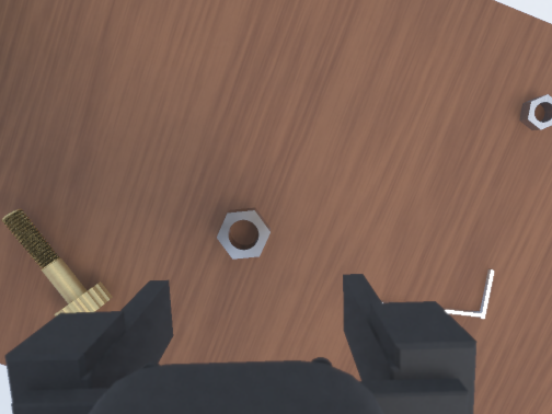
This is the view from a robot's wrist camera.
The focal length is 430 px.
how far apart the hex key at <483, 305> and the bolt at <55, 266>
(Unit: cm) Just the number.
24.2
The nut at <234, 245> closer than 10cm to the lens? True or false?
False
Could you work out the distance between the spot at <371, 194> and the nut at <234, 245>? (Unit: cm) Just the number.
8.3
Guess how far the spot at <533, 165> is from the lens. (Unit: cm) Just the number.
24.6
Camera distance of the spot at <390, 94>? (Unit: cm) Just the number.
24.1
